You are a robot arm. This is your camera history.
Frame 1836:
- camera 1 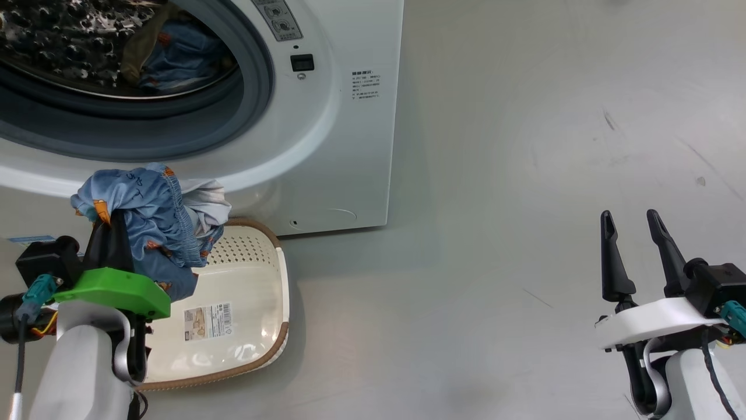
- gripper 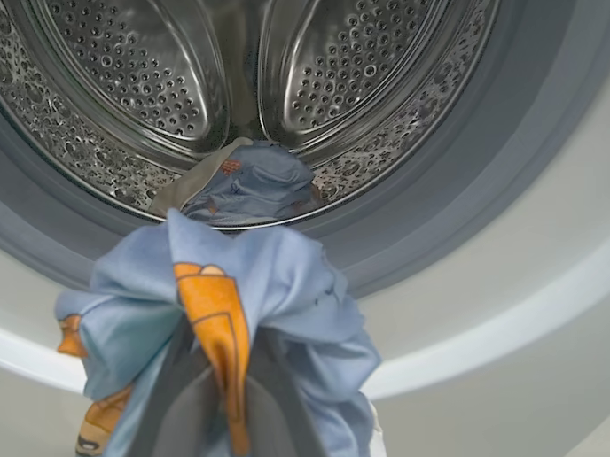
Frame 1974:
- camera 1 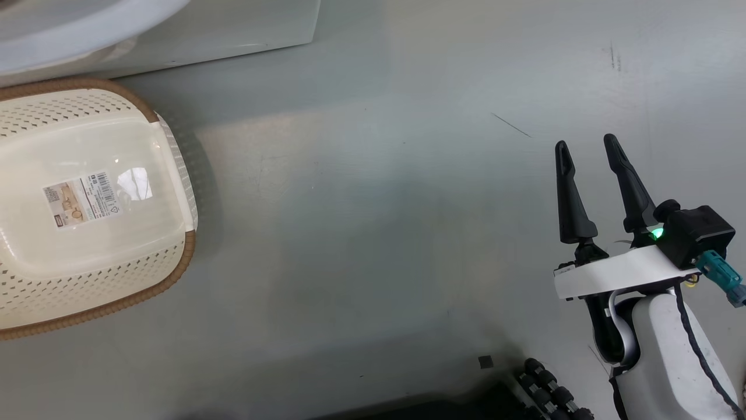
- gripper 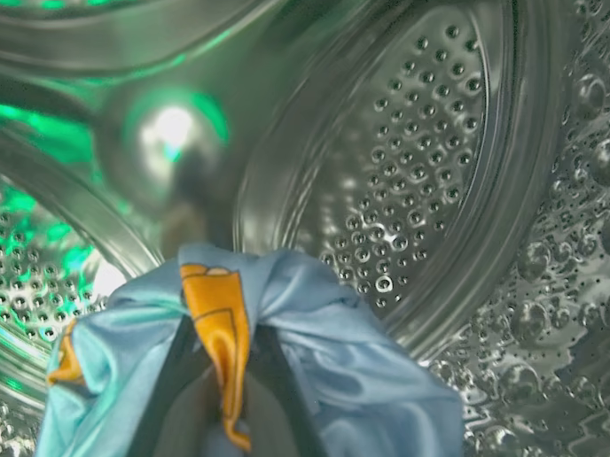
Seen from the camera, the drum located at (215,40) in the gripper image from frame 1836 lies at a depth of 0.519 m.
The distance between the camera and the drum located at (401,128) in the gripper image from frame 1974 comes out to 0.347 m.
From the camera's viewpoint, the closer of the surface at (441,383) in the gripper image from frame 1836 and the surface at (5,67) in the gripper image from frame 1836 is the surface at (441,383) in the gripper image from frame 1836.
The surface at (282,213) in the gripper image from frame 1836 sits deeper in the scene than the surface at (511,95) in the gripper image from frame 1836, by 0.129 m.
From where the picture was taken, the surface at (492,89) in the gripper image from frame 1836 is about 0.260 m away.
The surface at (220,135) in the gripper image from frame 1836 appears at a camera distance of 0.598 m.
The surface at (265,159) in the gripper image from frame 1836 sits 0.394 m from the camera.
